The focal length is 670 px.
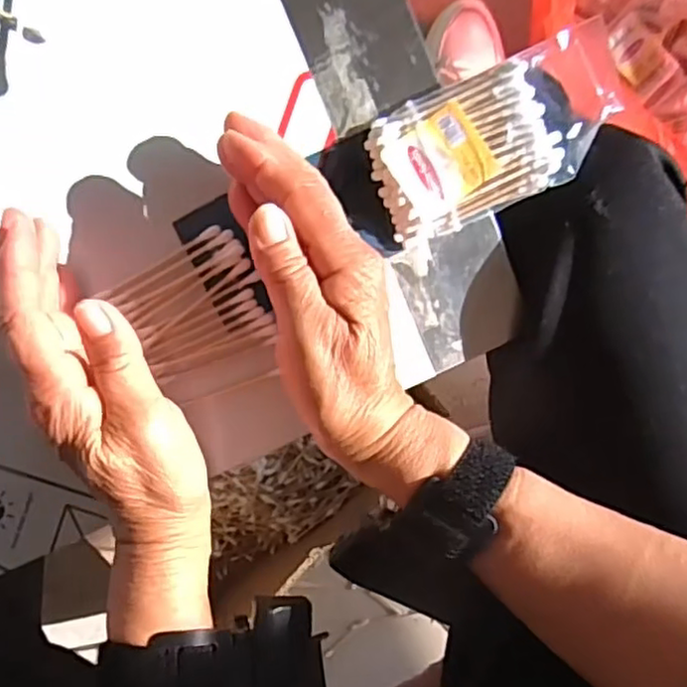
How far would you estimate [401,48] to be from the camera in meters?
0.34

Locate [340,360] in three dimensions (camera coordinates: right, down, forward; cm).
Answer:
(-0.2, 0.8, 26.9)

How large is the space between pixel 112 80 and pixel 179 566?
22.9 cm

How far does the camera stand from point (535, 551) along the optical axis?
0.26 meters

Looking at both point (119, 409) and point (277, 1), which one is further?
point (277, 1)

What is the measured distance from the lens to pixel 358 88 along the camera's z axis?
34.1 cm

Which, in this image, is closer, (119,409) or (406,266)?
(119,409)

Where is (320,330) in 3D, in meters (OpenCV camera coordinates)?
(-0.010, -0.004, 0.267)

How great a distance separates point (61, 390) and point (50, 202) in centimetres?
11.2

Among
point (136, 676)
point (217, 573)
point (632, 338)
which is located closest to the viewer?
point (136, 676)

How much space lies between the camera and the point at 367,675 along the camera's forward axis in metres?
0.78

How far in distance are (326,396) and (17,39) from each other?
22.3 cm

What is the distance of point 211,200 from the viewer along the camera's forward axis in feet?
1.10

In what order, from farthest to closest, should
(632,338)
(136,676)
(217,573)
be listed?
(217,573) > (632,338) > (136,676)

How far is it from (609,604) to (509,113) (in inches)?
8.72

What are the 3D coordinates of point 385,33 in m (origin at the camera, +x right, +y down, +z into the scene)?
(0.020, -0.147, 0.341)

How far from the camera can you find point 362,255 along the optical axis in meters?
0.28

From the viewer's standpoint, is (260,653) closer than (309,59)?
Yes

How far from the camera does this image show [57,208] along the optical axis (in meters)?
0.33

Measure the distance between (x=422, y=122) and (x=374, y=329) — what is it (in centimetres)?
11.6

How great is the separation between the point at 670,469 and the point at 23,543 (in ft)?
1.04

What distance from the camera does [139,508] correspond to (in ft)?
0.90

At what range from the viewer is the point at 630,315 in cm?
32.4
